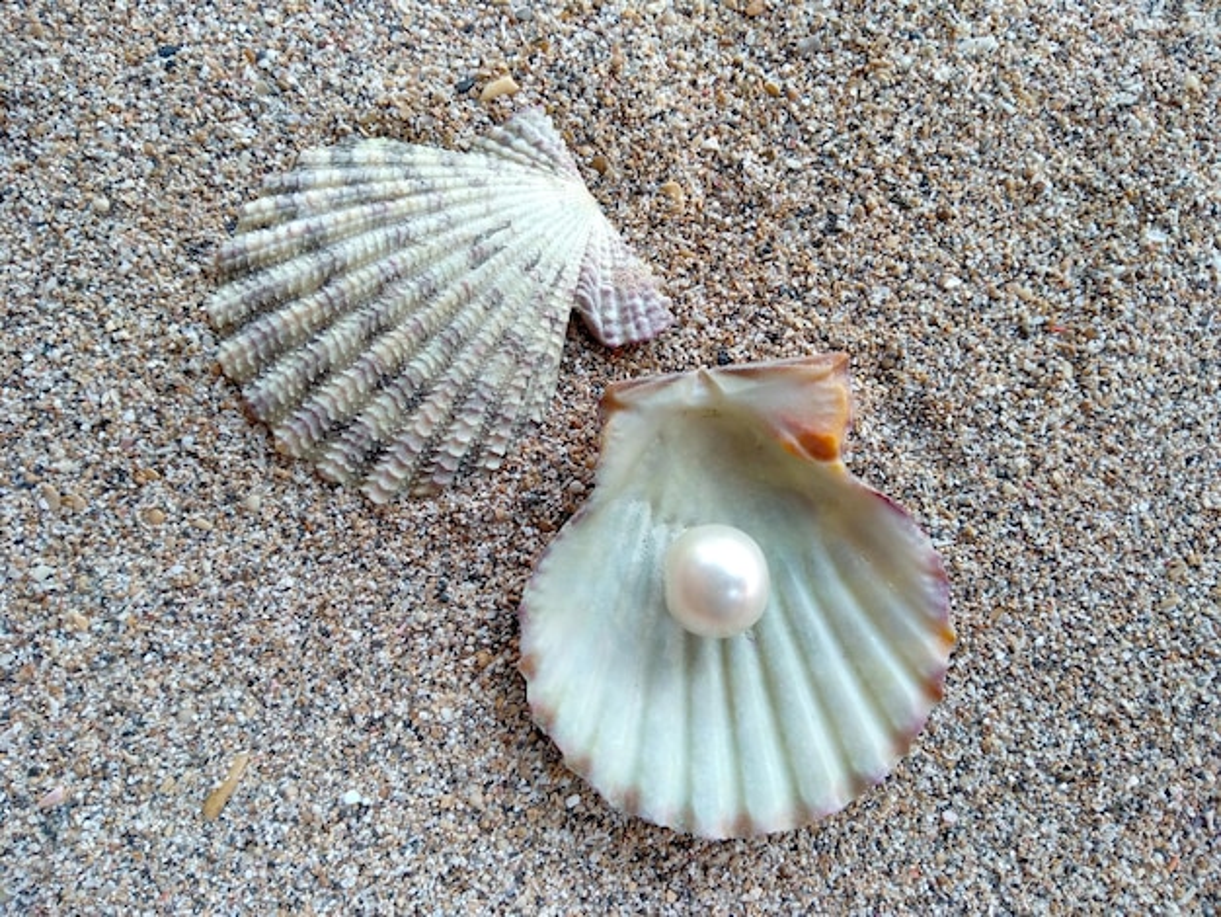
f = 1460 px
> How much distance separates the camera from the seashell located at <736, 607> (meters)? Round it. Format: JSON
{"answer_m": 0.13}
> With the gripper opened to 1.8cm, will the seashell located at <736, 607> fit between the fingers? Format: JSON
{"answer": false}
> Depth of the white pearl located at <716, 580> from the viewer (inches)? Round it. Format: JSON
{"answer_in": 5}
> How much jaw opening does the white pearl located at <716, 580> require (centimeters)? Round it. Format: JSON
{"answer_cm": 1}
